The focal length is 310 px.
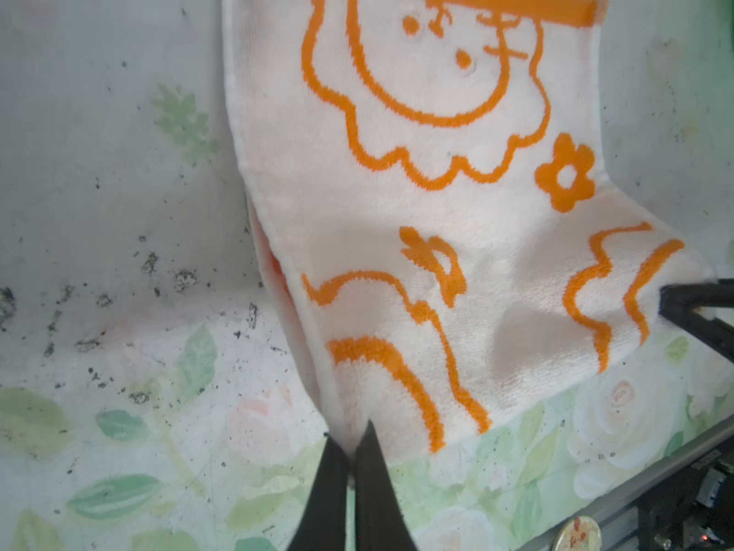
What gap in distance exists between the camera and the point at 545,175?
0.21 m

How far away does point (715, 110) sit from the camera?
29.3 cm

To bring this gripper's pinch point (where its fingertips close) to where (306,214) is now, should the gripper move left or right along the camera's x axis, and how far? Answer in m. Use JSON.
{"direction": "left", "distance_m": 0.025}

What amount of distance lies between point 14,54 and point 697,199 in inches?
18.86

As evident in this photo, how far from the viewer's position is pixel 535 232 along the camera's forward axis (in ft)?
0.67

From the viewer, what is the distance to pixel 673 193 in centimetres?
28.2

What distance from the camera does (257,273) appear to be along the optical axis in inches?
6.23

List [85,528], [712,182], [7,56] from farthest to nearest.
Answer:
[712,182] > [85,528] > [7,56]

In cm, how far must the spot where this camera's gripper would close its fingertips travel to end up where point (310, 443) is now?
9.8

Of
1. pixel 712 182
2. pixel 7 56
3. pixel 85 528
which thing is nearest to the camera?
pixel 7 56

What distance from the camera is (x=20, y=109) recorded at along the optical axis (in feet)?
0.39

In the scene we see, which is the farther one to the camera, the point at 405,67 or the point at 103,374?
the point at 405,67

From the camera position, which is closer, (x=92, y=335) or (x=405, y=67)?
(x=92, y=335)

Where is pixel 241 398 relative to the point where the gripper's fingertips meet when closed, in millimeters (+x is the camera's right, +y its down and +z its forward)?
(-61, 13, 67)

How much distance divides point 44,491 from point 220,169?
158 millimetres

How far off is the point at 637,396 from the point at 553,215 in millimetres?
197

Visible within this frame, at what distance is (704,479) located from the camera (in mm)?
328

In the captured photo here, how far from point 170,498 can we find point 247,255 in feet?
0.40

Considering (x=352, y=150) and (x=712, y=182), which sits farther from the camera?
(x=712, y=182)

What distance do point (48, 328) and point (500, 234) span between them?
236mm

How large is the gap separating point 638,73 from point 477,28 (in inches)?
6.45

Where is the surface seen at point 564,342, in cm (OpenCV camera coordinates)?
(10.4, 3.2, 16.9)

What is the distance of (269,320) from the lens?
16.3 centimetres

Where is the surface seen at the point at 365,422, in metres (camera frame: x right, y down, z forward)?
(-0.001, 0.040, 0.093)

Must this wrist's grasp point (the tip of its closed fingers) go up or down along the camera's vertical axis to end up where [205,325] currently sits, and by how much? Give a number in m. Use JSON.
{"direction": "up", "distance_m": 0.025}

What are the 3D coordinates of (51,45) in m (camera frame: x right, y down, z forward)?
(-0.131, -0.089, 0.119)

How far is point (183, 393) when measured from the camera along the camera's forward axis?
5.97 inches
